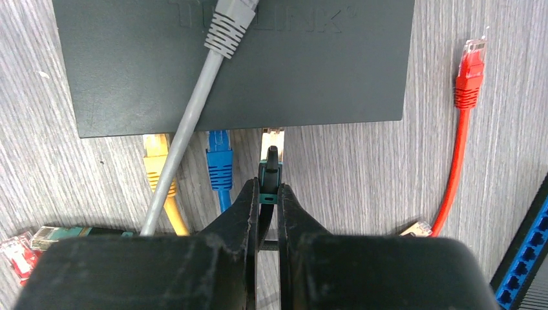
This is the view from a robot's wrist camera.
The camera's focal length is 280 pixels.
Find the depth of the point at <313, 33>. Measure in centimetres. Roughly 12.7 centimetres.
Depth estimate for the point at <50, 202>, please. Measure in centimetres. About 14.1 centimetres.
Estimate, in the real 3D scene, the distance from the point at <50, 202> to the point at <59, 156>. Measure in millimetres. They're about 25 millimetres apart.
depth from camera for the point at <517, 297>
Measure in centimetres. About 23.9 centimetres from the camera.
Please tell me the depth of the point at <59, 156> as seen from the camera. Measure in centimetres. Roughly 13.7 centimetres from the viewpoint.
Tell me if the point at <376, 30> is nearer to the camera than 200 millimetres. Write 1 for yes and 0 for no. 1
